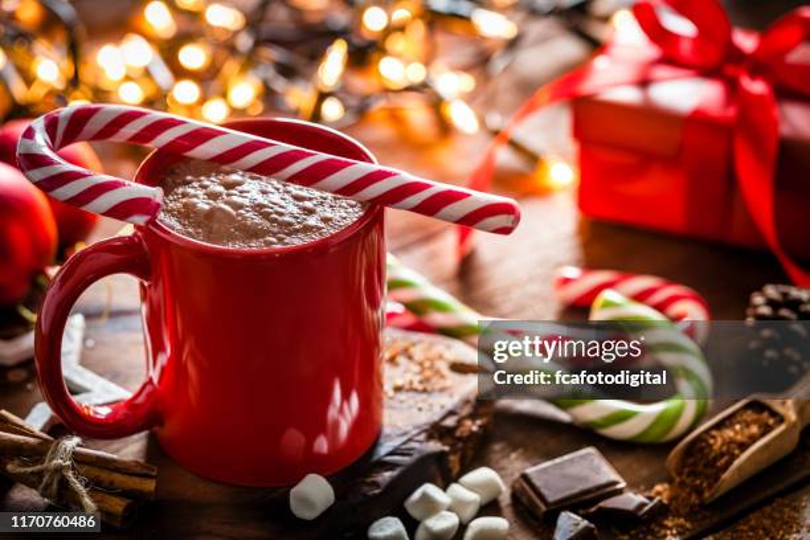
line length the red and white striped candy cane at (232, 156) to the red ceramic mug at (240, 339) (mm):
59
depth of the green and white striped candy cane at (586, 409) (mm):
637
the red and white striped candy cane at (232, 156) observed depth (mm):
553
real distance the dark chocolate chunk at (568, 482) to the green and white striped candy cane at (586, 409) (mm):
40
true distance pixel (401, 289) to pixel (646, 223) (mm):
150
the dark chocolate chunk at (568, 482) distance to camera (mm):
606
estimated 3D distance, pixel (684, 154) to pixel (729, 291) (mm):
64
